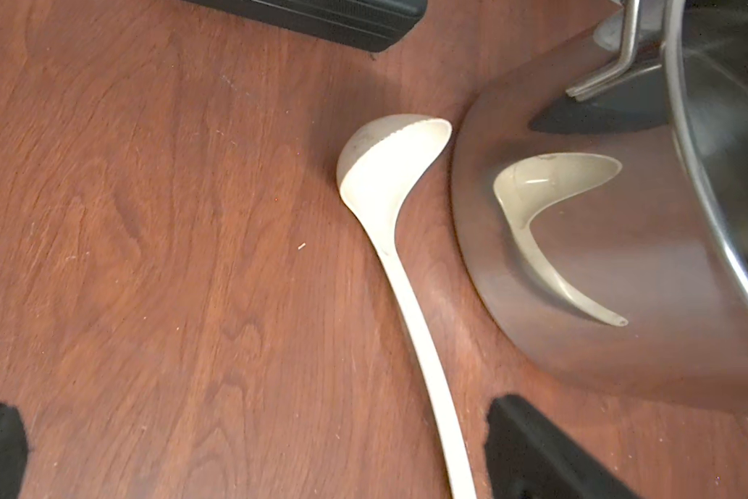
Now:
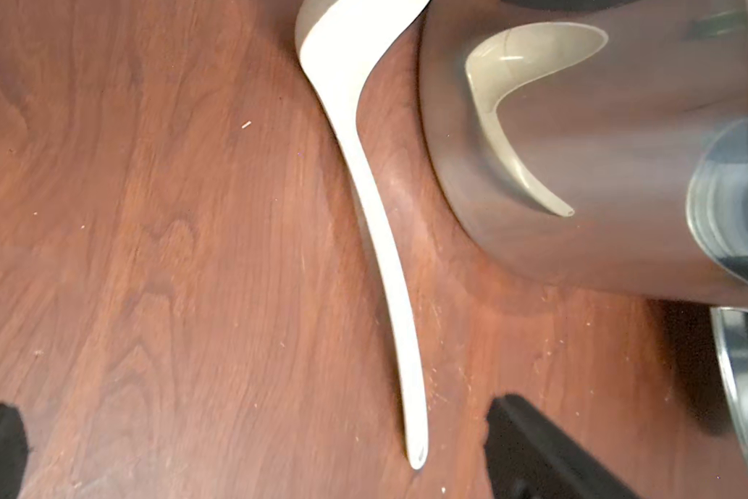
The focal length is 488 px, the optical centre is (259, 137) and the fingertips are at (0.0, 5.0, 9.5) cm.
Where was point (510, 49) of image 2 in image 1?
[535, 174]
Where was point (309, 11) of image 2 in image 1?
[345, 160]
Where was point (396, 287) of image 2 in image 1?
[439, 388]
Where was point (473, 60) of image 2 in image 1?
[501, 183]
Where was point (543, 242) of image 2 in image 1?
[596, 351]
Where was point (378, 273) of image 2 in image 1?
[421, 375]
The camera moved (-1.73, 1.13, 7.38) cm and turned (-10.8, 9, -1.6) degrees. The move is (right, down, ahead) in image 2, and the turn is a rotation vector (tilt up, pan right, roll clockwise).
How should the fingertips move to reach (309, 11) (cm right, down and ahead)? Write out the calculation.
Same point in image 1: (345, 160)
Lens distortion: small, but non-square pixels can throw off triangulation
Estimated depth ≈ 23.2 cm
Right of the camera ≈ 2.4 cm
Down from the camera ≈ -5.6 cm
From the fingertips = (right, down, depth) - fingertips = (2.4, -5.6, 23.2) - (0.0, 5.0, 9.5) = (2.4, -10.6, 13.7) cm
Between the fingers? no
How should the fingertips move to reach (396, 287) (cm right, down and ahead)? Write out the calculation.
Same point in image 1: (439, 388)
Lens distortion: small
Corrected for the turn = (439, 388) rotated by (10.8, -9, 1.6) degrees = (341, 276)
Parallax in x = 341 - 396 = -55 px
Pixels from centre = 341 - 259 = 82 px
Depth = (focal length × move right - pixels from centre × move ahead) / parallax = (488 × (-1.73) - 82 × 7.38) / (-55) = (-844.24 - 605.16) / (-55) = -1449.4 / (-55) = 26.4 cm
Right of the camera ≈ 7.4 cm
Down from the camera ≈ 7.6 cm
From the fingertips = (right, down, depth) - fingertips = (7.4, 7.6, 26.4) - (0.0, 5.0, 9.5) = (7.4, 2.6, 16.9) cm
Between the fingers? no
